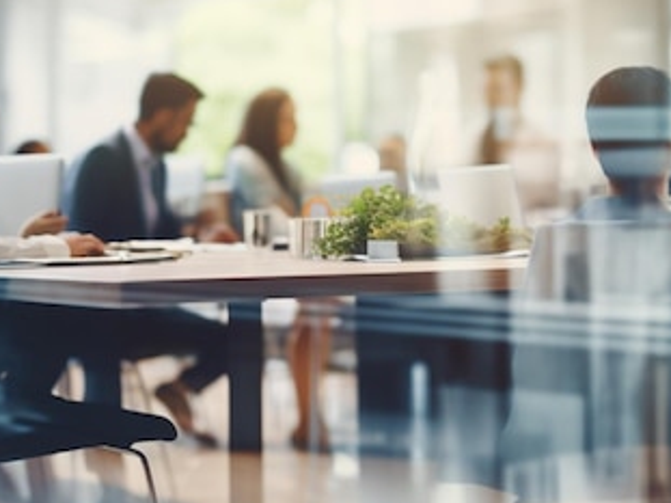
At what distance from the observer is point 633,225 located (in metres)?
2.35

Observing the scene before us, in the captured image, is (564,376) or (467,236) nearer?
(564,376)

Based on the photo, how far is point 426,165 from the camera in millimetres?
4271

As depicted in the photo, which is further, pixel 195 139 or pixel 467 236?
pixel 195 139

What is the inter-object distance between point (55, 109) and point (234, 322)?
5.41m

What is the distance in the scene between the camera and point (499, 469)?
248 cm

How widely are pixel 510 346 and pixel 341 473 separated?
1.23 meters

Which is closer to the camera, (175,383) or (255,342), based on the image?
(255,342)

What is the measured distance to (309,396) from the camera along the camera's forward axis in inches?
203

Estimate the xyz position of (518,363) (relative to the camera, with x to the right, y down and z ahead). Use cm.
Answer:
(31, 19, 255)

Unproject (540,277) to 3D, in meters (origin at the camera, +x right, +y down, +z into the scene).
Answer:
(0.32, 0.04, 2.35)

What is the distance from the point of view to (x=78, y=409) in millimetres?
2616

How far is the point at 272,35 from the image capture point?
910 centimetres

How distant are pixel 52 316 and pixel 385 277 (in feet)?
3.06

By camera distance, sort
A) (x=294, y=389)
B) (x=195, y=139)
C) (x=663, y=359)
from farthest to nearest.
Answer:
(x=195, y=139)
(x=294, y=389)
(x=663, y=359)

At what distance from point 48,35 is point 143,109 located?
450 cm

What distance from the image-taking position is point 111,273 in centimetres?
245

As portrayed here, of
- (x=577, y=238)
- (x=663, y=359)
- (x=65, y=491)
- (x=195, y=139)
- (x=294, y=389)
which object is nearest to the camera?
(x=577, y=238)

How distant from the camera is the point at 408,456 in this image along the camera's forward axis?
15.6ft

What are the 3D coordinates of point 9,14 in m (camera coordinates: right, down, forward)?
(-1.74, -1.27, 8.09)

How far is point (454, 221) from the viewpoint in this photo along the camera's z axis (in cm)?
303

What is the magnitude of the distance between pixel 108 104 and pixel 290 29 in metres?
1.38

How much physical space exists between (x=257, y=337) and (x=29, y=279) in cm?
71
